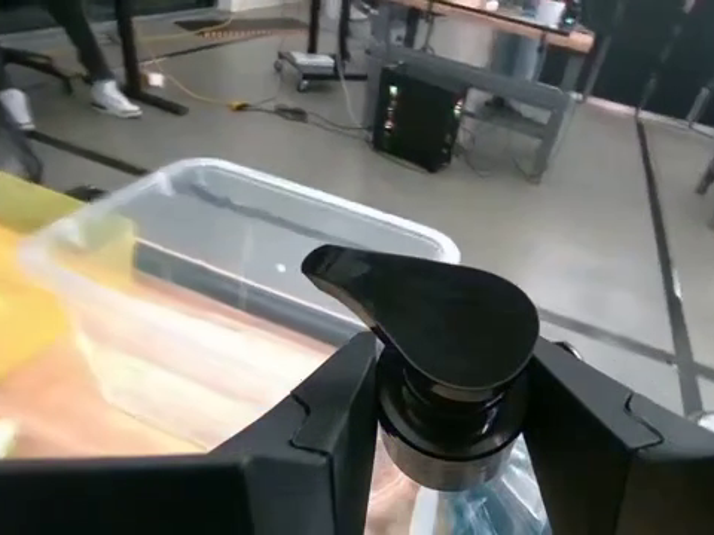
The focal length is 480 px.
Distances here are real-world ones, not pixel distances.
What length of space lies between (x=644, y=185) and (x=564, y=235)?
1.175m

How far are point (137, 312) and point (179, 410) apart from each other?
122 mm

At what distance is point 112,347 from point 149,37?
4251 millimetres

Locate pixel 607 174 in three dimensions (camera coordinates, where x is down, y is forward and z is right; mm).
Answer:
(-636, 3122, 1711)

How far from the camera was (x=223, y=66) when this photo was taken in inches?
143.76

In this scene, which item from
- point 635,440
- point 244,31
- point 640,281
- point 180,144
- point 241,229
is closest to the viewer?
point 635,440

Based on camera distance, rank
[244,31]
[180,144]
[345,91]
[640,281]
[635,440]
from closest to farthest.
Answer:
1. [635,440]
2. [640,281]
3. [180,144]
4. [345,91]
5. [244,31]

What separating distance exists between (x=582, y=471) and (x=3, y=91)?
9.665ft

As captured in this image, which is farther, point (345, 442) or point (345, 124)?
point (345, 124)

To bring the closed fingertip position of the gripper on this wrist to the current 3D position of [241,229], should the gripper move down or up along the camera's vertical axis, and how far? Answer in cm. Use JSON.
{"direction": "up", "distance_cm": 5.3}

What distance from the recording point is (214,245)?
468mm

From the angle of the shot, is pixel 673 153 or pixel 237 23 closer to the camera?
pixel 673 153

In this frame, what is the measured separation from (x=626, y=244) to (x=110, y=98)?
287.3cm

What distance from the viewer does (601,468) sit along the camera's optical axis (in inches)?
2.45

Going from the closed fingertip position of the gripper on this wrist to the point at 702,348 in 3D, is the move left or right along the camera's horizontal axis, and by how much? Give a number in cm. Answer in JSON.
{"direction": "right", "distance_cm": 140.6}

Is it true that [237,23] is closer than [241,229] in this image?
No

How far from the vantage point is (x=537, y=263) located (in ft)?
7.106

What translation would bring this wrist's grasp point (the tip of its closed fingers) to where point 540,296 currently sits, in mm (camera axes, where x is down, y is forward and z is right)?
(104, 1871, 760)

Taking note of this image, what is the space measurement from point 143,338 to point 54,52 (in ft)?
11.376

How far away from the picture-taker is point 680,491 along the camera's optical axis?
0.046 meters

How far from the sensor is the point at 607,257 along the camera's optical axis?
229.0 centimetres

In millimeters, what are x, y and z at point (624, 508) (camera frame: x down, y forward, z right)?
(31, 57, 34)

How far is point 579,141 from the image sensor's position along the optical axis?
139.41 inches

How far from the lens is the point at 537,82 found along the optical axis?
2.583m

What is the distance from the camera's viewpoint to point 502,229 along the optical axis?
2363 millimetres

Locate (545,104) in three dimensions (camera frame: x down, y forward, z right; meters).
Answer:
(-0.902, 2.564, 1.041)

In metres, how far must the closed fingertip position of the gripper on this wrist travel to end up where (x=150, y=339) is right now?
0.253
